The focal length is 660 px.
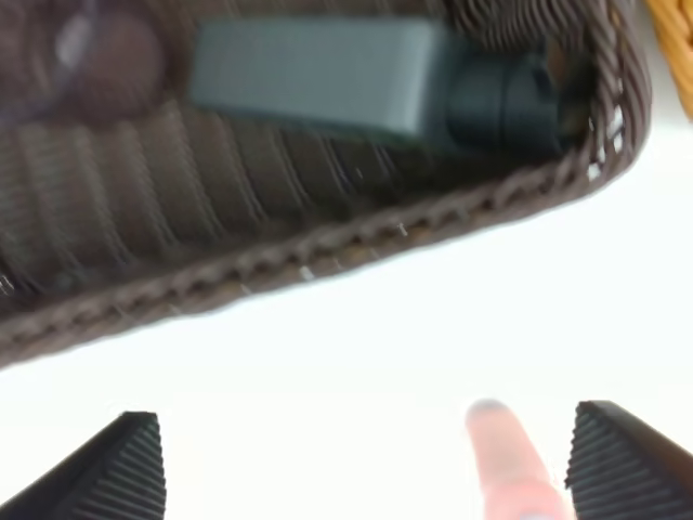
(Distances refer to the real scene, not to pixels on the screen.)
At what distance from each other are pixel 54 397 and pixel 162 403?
51 millimetres

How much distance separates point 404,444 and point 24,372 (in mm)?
180

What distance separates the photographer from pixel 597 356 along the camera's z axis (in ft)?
0.958

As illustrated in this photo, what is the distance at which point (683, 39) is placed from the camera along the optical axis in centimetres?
25.3

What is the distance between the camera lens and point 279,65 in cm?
21.3

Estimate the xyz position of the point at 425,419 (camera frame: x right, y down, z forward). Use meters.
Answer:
(0.036, 0.074, 0.298)

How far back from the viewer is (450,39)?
196mm

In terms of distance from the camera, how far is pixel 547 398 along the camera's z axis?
29.4cm

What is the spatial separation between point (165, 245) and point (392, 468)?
14.4 cm

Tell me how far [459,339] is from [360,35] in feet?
0.493

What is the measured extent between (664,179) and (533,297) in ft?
0.247

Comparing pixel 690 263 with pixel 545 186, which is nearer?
pixel 545 186

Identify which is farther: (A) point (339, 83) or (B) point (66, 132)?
(B) point (66, 132)

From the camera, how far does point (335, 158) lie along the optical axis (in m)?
0.291

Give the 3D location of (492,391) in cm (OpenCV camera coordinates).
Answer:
(6.6, 6.1, 29.6)

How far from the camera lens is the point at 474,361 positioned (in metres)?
0.296

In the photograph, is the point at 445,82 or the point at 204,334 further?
the point at 204,334

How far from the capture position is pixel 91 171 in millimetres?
302

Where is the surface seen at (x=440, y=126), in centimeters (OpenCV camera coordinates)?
(2.9, -3.9, 20.0)

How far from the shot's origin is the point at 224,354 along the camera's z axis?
30.4 cm

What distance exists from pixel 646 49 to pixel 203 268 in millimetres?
209
